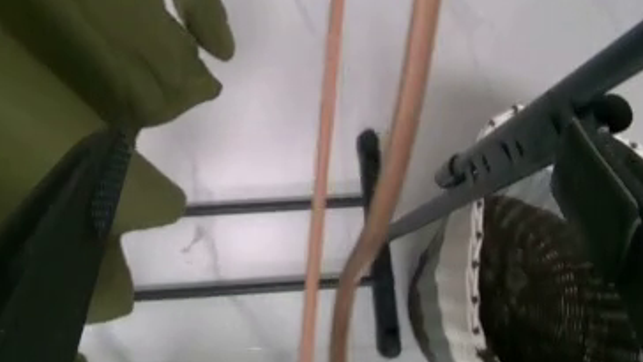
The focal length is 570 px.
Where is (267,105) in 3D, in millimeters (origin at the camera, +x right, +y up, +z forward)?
(-106, 148, 1090)

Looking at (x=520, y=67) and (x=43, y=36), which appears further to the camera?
(x=520, y=67)

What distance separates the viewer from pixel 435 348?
82.3 cm

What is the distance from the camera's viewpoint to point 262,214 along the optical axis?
1046 millimetres

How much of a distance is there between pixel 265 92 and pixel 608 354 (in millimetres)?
749

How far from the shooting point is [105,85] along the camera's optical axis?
386 mm

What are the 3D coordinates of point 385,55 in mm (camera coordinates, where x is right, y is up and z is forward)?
(126, 250, 1124)

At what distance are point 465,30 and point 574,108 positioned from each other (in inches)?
34.17

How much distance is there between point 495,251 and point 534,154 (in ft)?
2.227

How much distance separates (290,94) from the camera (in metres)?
1.096

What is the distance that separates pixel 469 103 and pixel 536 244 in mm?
304

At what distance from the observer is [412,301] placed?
3.251 ft

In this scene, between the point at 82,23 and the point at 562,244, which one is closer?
the point at 82,23

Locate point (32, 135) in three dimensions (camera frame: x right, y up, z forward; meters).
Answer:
(-0.147, 0.024, 0.281)

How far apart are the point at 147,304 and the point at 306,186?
35.4cm

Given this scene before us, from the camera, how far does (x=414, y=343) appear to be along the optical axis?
3.385 feet

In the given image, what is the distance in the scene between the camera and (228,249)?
3.380 feet

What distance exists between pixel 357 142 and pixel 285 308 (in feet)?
1.092

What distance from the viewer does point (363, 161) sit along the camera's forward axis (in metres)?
1.061

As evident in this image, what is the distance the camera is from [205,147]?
3.492 feet

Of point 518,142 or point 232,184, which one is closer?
point 518,142

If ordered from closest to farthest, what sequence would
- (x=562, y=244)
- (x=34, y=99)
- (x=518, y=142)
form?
(x=34, y=99) < (x=518, y=142) < (x=562, y=244)

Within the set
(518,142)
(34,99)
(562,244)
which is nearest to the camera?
(34,99)
